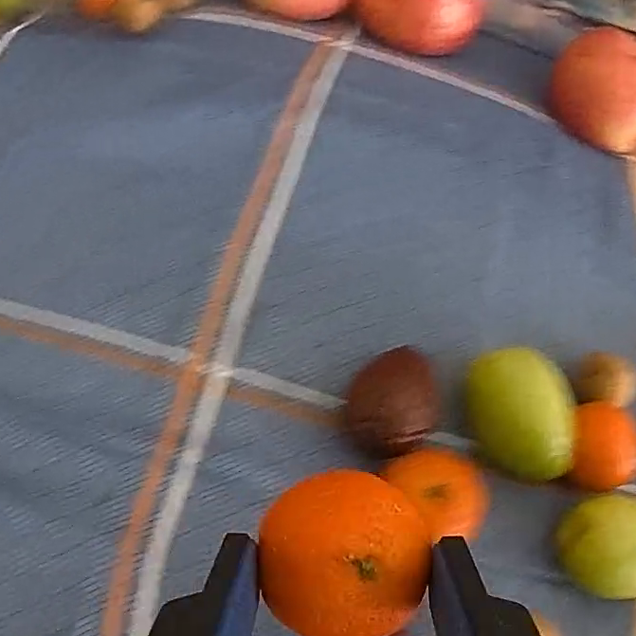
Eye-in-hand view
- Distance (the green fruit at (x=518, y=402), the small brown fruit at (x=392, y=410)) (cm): 4.7
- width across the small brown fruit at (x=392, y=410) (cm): 3.3
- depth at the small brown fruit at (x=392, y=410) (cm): 19.6
